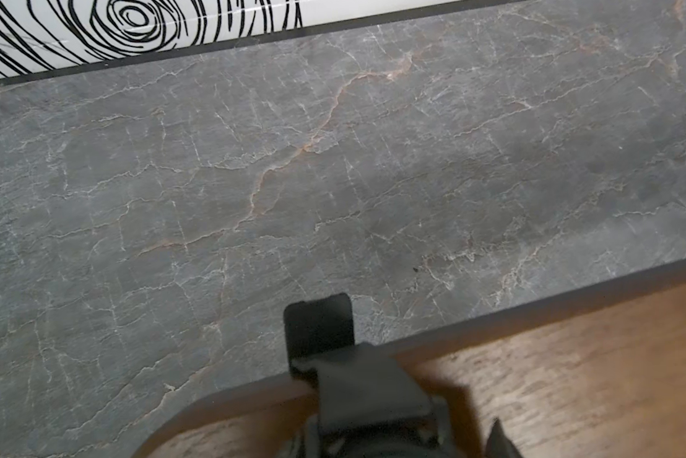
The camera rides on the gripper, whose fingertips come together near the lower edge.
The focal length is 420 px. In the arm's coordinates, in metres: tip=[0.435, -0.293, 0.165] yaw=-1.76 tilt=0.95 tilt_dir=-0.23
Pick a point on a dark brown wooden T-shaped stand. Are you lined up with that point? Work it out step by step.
Dark brown wooden T-shaped stand: at (647, 370)
Going straight down, the gripper lands at: (394, 456)
Error right in the picture: about 0.066 m
Error up in the picture: about 0.018 m
Picture right, in the arm's axes = (cos(yaw), sin(yaw)) = (cos(-1.76), sin(-1.76)) = (-0.188, -0.982)
Picture up, in the arm's axes = (-sin(yaw), cos(yaw)) = (0.982, -0.188)
Move = error right * picture right + error up * picture up = 0.066 * (-0.188, -0.982) + 0.018 * (0.982, -0.188) = (0.005, -0.068) m
New position = tip + move = (0.435, -0.293) + (0.005, -0.068) = (0.440, -0.361) m
Distance to move = sqrt(0.005^2 + (-0.068)^2) = 0.068 m
Lined up (within 0.02 m)? 0.068 >= 0.02, so no
